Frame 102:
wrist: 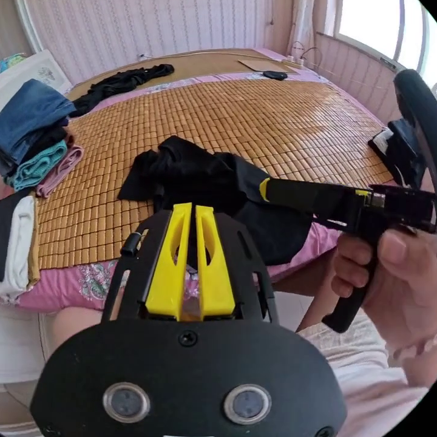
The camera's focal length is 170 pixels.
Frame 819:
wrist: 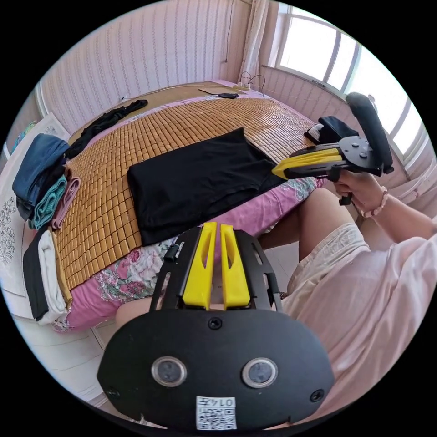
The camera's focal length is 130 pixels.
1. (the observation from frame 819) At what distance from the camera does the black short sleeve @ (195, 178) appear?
16.0 inches
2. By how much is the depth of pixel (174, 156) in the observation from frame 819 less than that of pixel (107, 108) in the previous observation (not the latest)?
11.5 inches
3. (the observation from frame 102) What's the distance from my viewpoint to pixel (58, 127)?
15.6 inches
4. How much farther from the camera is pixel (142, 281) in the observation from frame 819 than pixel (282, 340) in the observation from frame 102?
9.5 inches
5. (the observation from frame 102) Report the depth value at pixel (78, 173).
20.2 inches
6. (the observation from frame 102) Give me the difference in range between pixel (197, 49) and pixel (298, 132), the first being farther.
28.1 inches
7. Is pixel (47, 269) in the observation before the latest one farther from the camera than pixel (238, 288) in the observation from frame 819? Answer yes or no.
yes
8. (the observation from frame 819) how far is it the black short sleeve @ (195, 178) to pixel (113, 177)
14.6 inches
